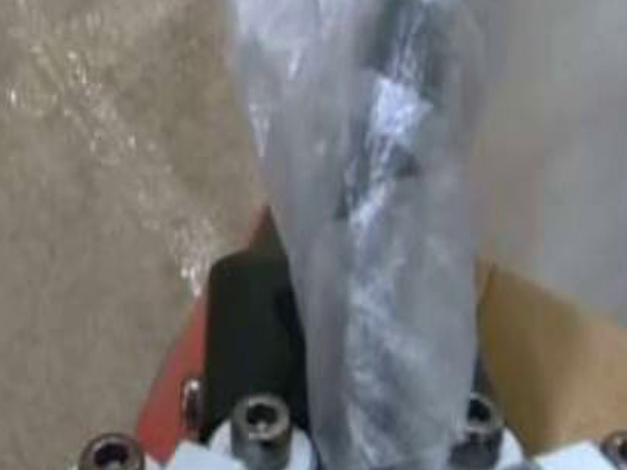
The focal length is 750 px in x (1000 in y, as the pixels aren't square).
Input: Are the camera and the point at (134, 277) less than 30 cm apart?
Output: no
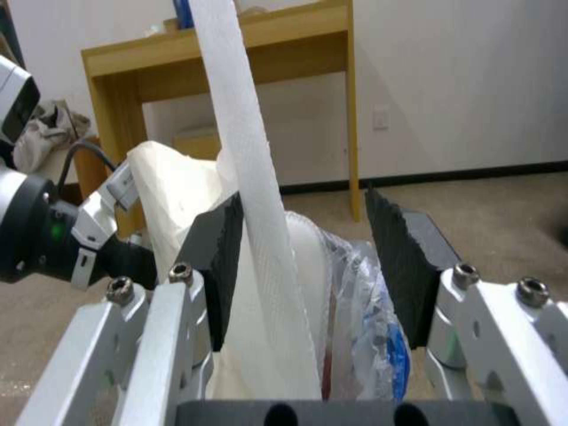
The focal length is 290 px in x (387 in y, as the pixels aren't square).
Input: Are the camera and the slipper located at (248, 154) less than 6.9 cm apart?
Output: no
